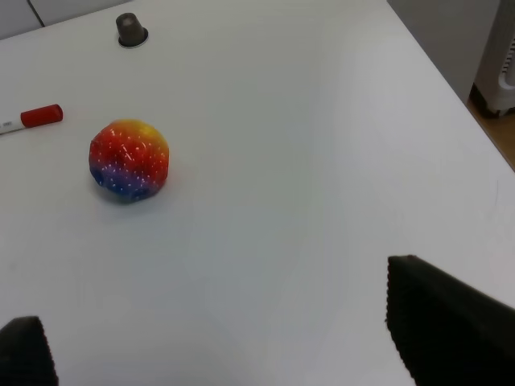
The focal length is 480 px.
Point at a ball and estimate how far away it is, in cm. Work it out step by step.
Location: (129, 159)
Edge pixels: (128, 119), (128, 200)
Size in the image = 200 - 119 = 81 px
Physical size ≈ 6.8 cm
Depth = focal length · physical size / size in the image = 480 · 6.8 / 81 = 40.3 cm
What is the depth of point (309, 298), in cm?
35.4
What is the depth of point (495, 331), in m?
0.086
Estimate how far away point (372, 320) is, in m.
0.339
